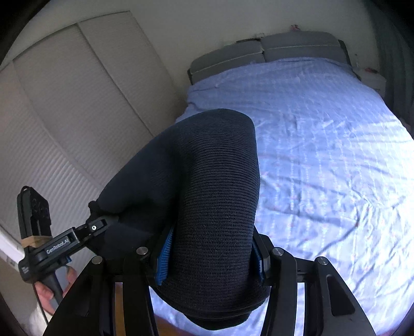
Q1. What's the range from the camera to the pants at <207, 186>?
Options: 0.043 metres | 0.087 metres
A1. 0.087 metres

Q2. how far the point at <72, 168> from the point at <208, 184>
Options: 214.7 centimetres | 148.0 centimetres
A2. 148.0 centimetres

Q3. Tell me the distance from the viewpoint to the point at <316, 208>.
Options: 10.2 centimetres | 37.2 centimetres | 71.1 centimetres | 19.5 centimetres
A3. 37.2 centimetres

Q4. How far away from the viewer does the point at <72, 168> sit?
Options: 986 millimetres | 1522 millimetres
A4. 986 millimetres

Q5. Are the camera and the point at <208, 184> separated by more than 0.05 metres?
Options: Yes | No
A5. Yes

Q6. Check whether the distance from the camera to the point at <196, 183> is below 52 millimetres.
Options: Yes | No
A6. No

